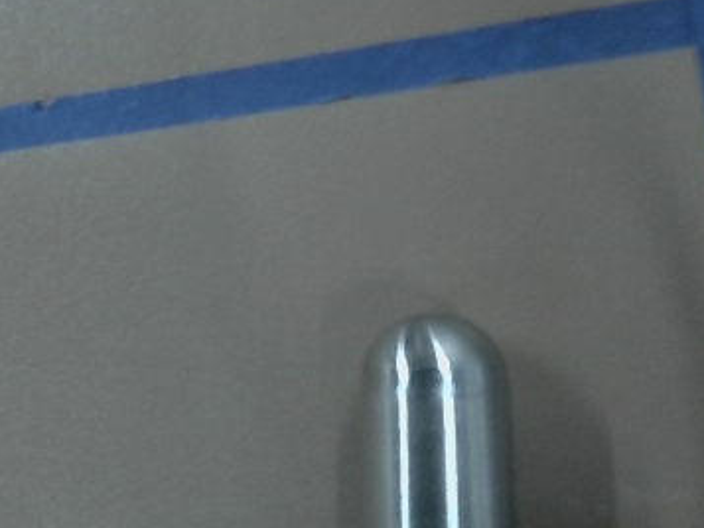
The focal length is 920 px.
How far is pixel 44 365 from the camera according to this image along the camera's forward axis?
0.620 ft

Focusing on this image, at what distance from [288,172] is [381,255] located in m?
0.025

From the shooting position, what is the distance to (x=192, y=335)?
18.1 cm

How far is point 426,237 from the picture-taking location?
16.9 centimetres

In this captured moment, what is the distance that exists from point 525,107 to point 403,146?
2.4 cm

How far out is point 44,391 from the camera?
0.619 ft

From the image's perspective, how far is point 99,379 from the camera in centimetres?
18.6

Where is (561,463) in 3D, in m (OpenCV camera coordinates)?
(0.036, 0.035, 0.161)

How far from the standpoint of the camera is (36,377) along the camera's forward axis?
0.621 feet

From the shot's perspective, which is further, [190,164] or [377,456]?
[190,164]

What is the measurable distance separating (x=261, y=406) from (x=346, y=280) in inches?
1.14

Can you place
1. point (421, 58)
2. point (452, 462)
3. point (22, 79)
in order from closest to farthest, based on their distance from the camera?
1. point (452, 462)
2. point (421, 58)
3. point (22, 79)

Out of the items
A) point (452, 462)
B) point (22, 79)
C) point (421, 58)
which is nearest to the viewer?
point (452, 462)

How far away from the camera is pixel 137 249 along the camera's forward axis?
185mm

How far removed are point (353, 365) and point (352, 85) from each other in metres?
0.053

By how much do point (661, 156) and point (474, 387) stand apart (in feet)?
0.173

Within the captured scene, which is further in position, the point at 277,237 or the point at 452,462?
the point at 277,237

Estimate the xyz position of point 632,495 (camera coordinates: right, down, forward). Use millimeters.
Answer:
(48, 39, 158)

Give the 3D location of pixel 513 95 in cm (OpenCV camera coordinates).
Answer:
(3.0, -3.1, 16.6)

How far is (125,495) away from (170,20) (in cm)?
9.5

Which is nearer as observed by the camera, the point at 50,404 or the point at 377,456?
the point at 377,456

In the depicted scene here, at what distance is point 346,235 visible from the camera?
0.568 feet

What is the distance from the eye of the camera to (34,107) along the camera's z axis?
0.193 m
